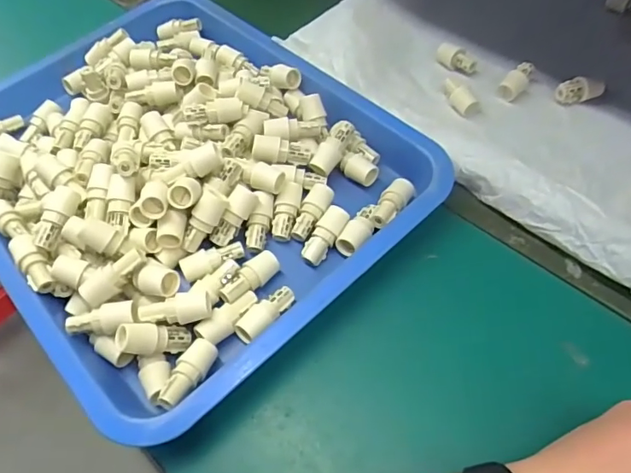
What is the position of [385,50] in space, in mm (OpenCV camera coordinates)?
(76, -202, 550)

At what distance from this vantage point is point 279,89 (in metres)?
0.51

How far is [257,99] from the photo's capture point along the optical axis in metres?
0.48

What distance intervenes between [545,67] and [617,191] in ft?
0.59

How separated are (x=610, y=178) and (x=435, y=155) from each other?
0.524 feet

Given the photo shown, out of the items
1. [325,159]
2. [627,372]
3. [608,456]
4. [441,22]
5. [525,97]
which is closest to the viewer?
[608,456]

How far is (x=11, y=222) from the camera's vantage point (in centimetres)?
41.7

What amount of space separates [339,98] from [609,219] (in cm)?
25.1

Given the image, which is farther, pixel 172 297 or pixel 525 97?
pixel 525 97

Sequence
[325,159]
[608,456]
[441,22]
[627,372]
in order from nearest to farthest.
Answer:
[608,456], [627,372], [325,159], [441,22]

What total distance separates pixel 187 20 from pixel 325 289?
39.8 centimetres

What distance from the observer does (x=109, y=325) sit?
360 mm

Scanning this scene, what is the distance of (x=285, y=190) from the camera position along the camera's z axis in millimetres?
431

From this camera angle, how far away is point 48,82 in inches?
21.53

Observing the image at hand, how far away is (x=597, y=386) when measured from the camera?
36.1cm

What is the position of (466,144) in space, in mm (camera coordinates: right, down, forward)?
(134, -82, 451)

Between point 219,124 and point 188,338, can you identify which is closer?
point 188,338

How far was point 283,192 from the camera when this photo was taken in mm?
431

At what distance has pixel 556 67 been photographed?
0.54 m

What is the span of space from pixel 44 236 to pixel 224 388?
190mm

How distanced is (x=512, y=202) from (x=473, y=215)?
35 mm

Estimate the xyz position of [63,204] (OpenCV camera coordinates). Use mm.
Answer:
(-202, -26, 398)

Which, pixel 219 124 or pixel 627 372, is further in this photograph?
pixel 219 124
